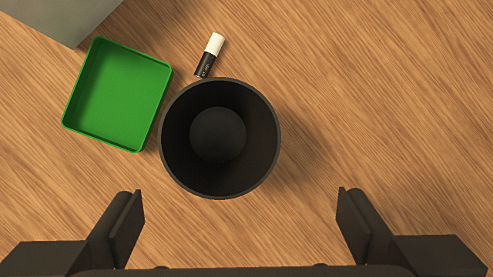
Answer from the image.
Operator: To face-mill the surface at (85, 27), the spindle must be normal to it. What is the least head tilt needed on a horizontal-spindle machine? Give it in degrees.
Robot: 0
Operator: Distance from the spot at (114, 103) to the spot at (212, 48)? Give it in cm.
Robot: 11.9
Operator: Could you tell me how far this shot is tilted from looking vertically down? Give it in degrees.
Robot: 6
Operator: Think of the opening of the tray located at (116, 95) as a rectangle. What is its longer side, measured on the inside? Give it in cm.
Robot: 9.6
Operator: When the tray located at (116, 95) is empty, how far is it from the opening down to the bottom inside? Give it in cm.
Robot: 1.9
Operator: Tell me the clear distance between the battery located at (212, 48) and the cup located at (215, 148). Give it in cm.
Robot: 2.6
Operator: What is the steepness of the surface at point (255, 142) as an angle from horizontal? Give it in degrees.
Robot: 81
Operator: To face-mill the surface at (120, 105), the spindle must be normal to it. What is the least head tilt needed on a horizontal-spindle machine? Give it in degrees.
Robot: 90
